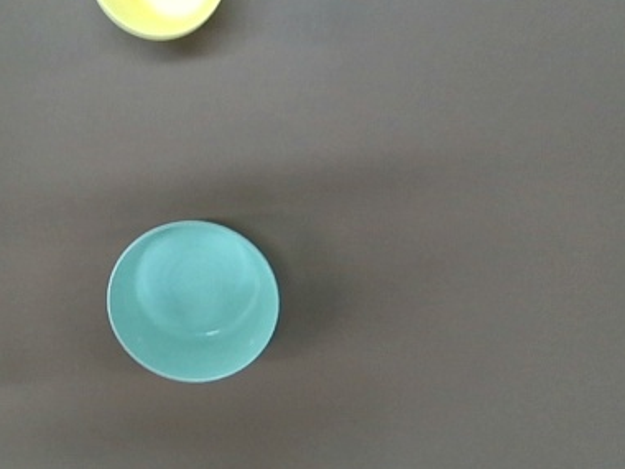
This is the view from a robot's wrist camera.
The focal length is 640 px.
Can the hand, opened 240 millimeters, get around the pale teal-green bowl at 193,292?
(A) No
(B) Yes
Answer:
B
